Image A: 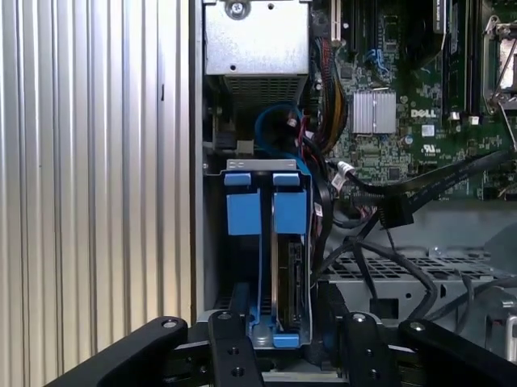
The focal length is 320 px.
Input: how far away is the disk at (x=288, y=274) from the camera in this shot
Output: ~8.2 in
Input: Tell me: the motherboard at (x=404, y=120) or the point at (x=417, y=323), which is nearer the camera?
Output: the point at (x=417, y=323)
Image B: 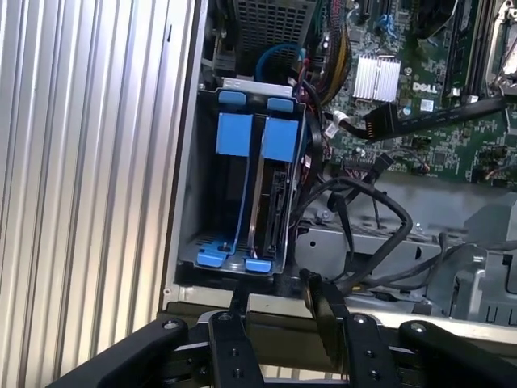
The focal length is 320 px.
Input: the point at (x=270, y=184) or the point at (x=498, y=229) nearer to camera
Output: the point at (x=270, y=184)
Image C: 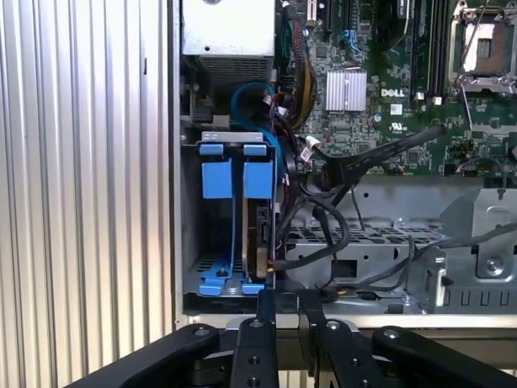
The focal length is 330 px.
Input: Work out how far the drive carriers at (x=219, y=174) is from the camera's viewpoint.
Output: ~9.5 in
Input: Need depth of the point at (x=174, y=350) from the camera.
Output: ~3.8 in
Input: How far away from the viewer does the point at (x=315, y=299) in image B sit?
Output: ~5.9 in
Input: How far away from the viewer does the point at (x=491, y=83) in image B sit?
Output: ~13.0 in
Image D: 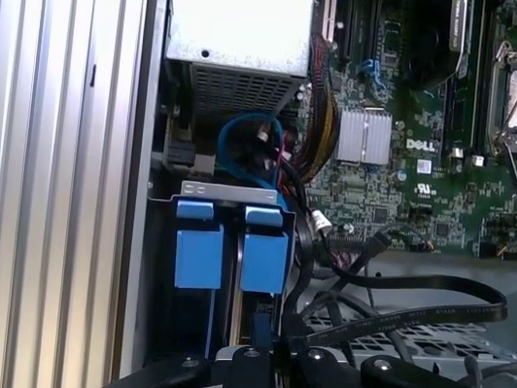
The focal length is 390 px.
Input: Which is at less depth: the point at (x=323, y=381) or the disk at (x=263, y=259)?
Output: the point at (x=323, y=381)
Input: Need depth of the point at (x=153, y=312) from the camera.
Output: ~9.8 in
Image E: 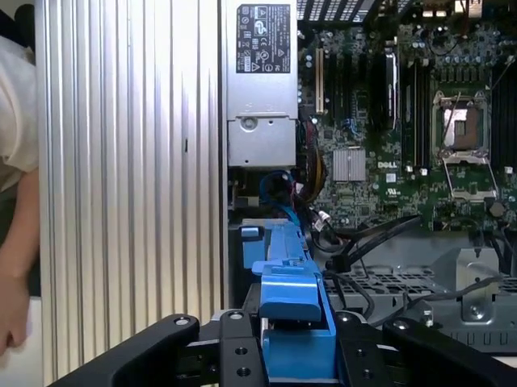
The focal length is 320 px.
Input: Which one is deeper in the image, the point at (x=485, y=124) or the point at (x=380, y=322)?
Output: the point at (x=485, y=124)
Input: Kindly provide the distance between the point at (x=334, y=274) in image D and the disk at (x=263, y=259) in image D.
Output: ~6.2 in
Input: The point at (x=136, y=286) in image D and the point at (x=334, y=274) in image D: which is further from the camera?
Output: the point at (x=334, y=274) in image D
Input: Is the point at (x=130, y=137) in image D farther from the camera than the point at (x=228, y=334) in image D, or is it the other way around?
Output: the point at (x=130, y=137) in image D
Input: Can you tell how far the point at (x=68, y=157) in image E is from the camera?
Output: ~18.1 in
